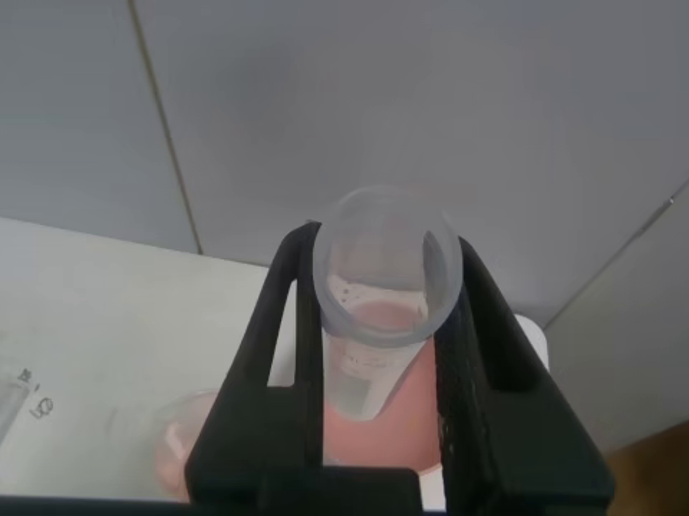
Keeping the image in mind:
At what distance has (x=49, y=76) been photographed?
0.35m

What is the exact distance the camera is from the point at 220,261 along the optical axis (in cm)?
51.4

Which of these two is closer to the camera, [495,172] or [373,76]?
[373,76]

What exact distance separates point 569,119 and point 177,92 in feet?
0.91

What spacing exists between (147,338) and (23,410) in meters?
0.12

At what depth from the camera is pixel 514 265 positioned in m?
0.45

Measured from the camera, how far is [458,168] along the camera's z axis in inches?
14.35

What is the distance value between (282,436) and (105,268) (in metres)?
0.49

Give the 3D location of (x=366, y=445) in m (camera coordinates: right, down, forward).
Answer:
(0.019, 0.164, 0.406)

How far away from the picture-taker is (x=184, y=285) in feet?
1.62

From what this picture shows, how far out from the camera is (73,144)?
40.4cm

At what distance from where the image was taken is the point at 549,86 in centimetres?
29.9

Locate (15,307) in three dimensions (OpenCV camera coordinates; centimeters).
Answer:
(-33.4, 5.0, 46.2)

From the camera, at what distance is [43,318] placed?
45.7 cm

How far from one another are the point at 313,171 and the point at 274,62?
0.10 m

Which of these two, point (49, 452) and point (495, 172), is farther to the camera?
point (49, 452)

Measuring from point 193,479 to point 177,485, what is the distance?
375mm

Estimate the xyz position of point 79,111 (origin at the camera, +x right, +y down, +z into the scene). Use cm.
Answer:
(-21.5, -11.9, 37.2)

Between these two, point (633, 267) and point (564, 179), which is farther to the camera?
point (633, 267)

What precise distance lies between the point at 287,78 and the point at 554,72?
0.17 meters

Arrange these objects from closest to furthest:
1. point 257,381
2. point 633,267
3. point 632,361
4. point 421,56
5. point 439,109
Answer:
point 257,381
point 421,56
point 439,109
point 633,267
point 632,361

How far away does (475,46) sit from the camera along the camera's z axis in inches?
11.17

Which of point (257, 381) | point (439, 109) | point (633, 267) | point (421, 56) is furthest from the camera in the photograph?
point (633, 267)
